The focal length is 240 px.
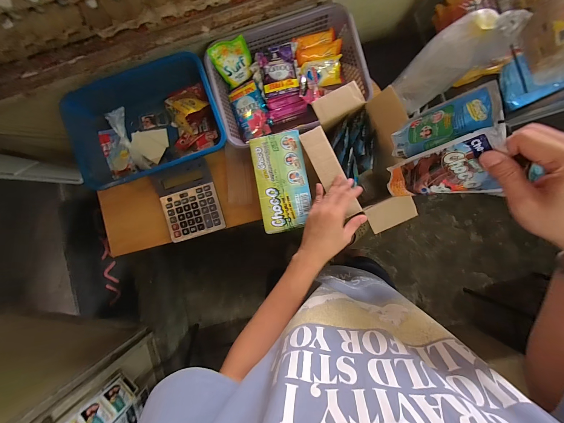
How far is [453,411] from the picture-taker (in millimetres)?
210

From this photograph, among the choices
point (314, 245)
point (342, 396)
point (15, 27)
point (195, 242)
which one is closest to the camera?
point (342, 396)

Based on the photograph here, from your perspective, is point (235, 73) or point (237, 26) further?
point (235, 73)

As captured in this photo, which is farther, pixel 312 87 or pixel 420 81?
pixel 312 87

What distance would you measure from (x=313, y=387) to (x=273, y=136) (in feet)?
1.370

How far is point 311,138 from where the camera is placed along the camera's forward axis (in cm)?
48.7

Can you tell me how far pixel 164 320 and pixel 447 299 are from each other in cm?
151.0

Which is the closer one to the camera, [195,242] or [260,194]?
[260,194]

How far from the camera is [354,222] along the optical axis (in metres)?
0.443

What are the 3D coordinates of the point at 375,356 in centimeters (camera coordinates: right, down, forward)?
(10.9, 17.0, 28.3)

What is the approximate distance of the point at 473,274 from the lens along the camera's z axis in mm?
1379

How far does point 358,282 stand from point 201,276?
1.064m

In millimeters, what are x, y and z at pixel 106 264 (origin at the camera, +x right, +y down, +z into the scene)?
(-977, 297, 1348)

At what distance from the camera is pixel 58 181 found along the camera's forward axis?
3.984ft

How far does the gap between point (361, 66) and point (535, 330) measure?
0.554 meters

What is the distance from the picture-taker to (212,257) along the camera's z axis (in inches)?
53.73

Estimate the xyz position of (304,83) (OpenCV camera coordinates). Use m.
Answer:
(0.054, -0.309, 0.585)

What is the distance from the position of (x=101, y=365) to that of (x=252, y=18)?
45.79 inches

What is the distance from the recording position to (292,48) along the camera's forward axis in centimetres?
57.8

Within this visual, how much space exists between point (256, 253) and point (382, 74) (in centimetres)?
104.2

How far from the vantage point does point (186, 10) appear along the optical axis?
50.3cm

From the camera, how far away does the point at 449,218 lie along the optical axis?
4.429ft

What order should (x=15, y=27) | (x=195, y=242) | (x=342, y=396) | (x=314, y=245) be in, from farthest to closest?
(x=195, y=242)
(x=15, y=27)
(x=314, y=245)
(x=342, y=396)
